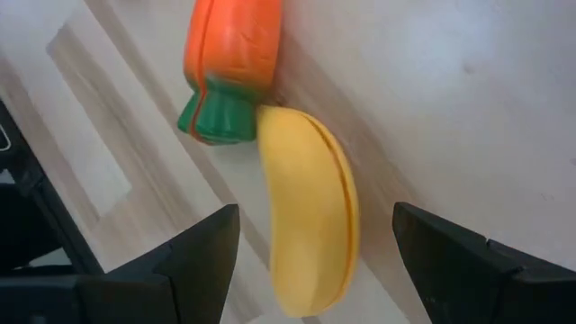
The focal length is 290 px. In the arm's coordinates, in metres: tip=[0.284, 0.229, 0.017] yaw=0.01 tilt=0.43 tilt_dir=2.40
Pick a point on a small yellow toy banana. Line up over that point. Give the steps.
Small yellow toy banana: pixel (308, 216)
Spot straight below the gripper: (317, 213)
Gap right in the image ≈ -0.004 m
Gap up in the image ≈ -0.002 m
Image right, in the arm's axes = (cos(yaw), sin(yaw)) = (cos(0.01), sin(0.01)) = (1.000, 0.010)
Image up, in the arm's axes = (-sin(yaw), cos(yaw)) = (-0.010, 1.000)
Move = gap right · image right + gap up · image up = -0.004 · (1.000, 0.010) + (-0.002) · (-0.010, 1.000) = (-0.004, -0.002) m
New position = tip + move = (0.284, 0.229) + (-0.004, -0.002) = (0.280, 0.227) m
Distance to move = √((-0.004)² + (-0.002)²) = 0.004 m
Lined up before moving (within 0.02 m)? 0.004 < 0.02, so yes
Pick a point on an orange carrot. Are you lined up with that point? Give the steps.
Orange carrot: pixel (232, 49)
Spot straight below the gripper: (317, 213)
Gap right in the image ≈ -0.032 m
Gap up in the image ≈ 0.061 m
Image right, in the arm's axes = (cos(yaw), sin(yaw)) = (cos(0.01), sin(0.01)) = (1.000, 0.010)
Image up, in the arm's axes = (-sin(yaw), cos(yaw)) = (-0.010, 1.000)
Move = gap right · image right + gap up · image up = -0.032 · (1.000, 0.010) + 0.061 · (-0.010, 1.000) = (-0.033, 0.061) m
New position = tip + move = (0.284, 0.229) + (-0.033, 0.061) = (0.251, 0.290) m
Distance to move = √((-0.033)² + 0.061²) = 0.069 m
Lined up (within 0.02 m)? 0.069 ≥ 0.02, so no
